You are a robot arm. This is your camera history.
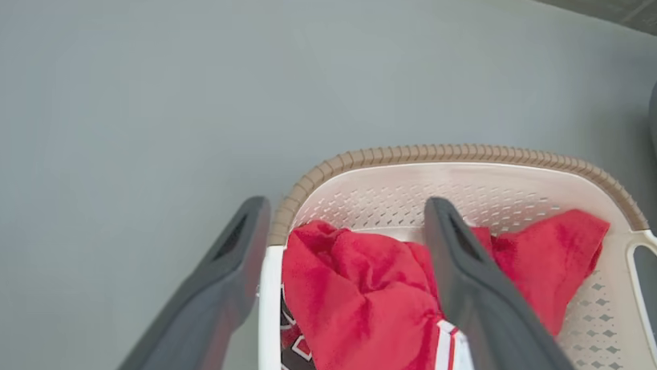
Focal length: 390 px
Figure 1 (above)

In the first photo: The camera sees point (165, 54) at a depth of 369 mm.
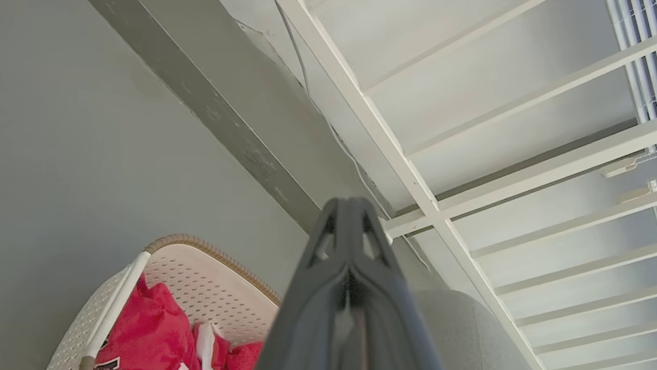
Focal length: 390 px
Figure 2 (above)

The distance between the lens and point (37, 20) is 556 mm.
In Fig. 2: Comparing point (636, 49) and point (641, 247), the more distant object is point (641, 247).
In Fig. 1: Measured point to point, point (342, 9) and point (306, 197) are 305 mm apart.
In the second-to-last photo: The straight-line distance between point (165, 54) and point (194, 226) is 167 mm.
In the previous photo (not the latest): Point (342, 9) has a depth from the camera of 442 mm.
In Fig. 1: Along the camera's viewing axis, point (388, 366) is 250 mm out.
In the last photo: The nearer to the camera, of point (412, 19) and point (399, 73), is point (399, 73).
